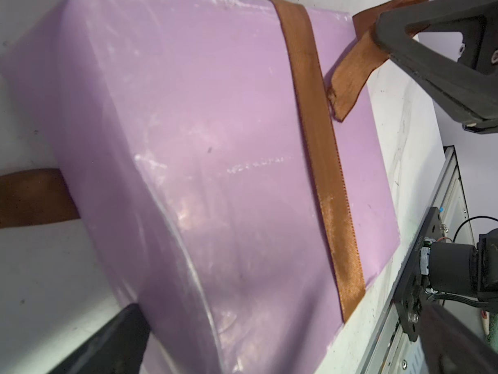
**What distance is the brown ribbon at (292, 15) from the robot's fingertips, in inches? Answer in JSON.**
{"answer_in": 4.5}

